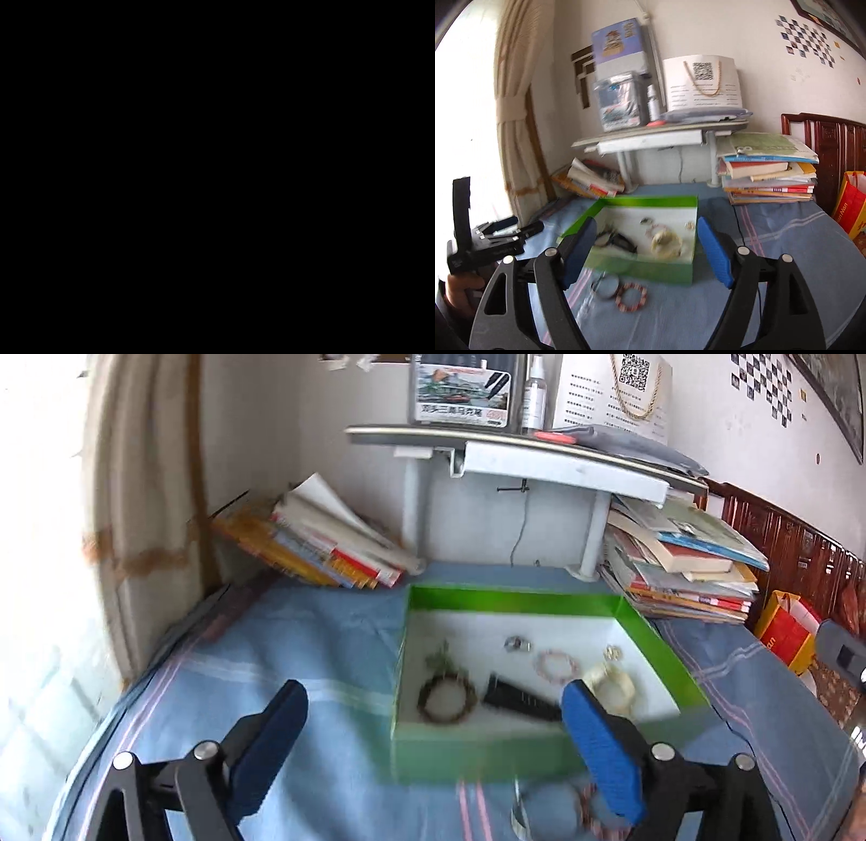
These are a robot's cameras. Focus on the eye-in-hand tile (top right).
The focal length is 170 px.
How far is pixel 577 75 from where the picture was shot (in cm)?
61.3

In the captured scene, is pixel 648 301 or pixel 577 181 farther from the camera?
pixel 577 181

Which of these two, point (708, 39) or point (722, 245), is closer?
point (722, 245)

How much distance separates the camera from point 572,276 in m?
0.066

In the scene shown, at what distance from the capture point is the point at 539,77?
1.716 feet

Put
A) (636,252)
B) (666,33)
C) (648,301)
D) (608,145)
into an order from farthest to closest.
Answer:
(666,33), (608,145), (636,252), (648,301)

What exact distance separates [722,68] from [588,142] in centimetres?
44.9

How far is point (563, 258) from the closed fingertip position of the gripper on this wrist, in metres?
0.076

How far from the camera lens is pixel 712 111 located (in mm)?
354

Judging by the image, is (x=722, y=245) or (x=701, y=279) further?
(x=701, y=279)

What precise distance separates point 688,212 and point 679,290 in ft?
0.680

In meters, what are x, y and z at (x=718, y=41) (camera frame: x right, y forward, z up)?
(0.270, 0.444, 0.515)

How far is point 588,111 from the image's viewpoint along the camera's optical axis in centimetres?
66.8

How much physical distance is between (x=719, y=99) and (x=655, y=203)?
362 millimetres

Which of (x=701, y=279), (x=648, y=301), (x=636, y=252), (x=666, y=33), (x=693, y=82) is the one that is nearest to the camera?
(x=648, y=301)

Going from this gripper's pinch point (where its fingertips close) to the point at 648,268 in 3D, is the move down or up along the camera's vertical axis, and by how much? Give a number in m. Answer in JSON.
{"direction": "down", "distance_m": 0.117}

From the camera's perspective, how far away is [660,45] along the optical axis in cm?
50.2

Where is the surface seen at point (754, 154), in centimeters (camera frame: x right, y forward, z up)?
(25.7, 33.8, 5.0)

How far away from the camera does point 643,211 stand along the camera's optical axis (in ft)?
1.469

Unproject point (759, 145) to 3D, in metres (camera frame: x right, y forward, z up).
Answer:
(0.305, 0.375, 0.082)

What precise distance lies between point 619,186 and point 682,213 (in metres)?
0.283

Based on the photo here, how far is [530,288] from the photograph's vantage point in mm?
231

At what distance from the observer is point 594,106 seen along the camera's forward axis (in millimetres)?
653

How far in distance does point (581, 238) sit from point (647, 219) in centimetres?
37.1

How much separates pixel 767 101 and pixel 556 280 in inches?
29.19

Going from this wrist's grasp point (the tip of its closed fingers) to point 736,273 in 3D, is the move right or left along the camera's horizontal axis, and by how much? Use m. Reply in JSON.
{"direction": "right", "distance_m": 0.040}

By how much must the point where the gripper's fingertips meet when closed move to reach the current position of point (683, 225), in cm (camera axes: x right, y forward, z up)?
(8.9, 27.0, -8.9)
